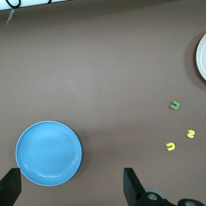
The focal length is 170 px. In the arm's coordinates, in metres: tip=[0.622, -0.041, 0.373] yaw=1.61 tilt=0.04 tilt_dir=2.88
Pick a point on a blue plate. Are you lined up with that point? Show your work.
Blue plate: pixel (48, 154)
Where the gripper would land: (79, 119)
Offset right in the image ≈ -0.097 m
Offset up in the image ≈ -0.103 m
Image right, in the arm's axes = (cos(yaw), sin(yaw)) = (cos(1.61), sin(1.61)) = (-0.039, 0.999)
Image up, in the arm's axes = (-sin(yaw), cos(yaw)) = (-0.999, -0.039)
Move = offset right · image right + offset up · image up = -0.097 · (-0.039, 0.999) + (-0.103) · (-0.999, -0.039) = (0.107, -0.093) m
New position = tip + move = (0.622, -0.041) + (0.107, -0.093) = (0.729, -0.134) m
Distance to move = √(0.107² + (-0.093)²) = 0.142 m
Lined up (within 0.02 m)? 0.142 ≥ 0.02, so no
